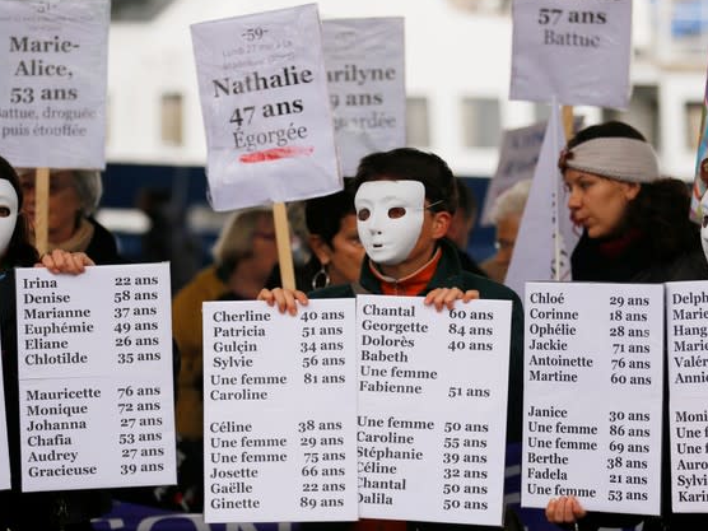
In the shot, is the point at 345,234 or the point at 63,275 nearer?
the point at 63,275

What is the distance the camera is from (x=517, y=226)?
16.1 m

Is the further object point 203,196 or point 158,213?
point 203,196

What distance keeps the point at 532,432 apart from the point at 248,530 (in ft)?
9.65

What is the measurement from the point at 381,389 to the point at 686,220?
331cm

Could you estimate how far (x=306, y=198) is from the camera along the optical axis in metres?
11.8

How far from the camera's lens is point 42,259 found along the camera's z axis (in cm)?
1070

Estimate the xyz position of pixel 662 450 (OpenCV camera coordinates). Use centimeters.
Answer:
(93, 55, 1034)

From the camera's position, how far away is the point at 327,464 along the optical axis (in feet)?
33.9

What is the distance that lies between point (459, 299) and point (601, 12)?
182 inches

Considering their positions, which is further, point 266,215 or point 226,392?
point 266,215

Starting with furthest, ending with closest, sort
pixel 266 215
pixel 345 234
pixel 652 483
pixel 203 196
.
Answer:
pixel 203 196, pixel 266 215, pixel 345 234, pixel 652 483

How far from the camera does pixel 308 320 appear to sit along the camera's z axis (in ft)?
34.2

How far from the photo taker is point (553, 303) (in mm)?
10362

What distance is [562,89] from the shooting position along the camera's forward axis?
1467 centimetres

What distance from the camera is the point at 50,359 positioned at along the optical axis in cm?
1057

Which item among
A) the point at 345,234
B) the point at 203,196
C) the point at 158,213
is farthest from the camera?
the point at 203,196

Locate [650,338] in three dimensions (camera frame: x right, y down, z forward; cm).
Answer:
(88, 22, 1023)

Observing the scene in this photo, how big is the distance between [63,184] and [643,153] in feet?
8.57

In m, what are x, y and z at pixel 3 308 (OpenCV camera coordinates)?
(-1.10, 0.14, 10.80)

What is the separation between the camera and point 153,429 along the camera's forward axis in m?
10.6

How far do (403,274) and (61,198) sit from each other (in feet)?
13.8

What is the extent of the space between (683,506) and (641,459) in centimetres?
22
